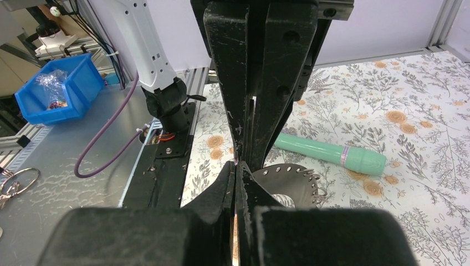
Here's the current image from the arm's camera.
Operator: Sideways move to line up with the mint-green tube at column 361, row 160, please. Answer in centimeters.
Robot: Just about 21.6 cm right.
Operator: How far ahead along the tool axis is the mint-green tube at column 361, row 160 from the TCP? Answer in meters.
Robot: Looks like 0.150 m.
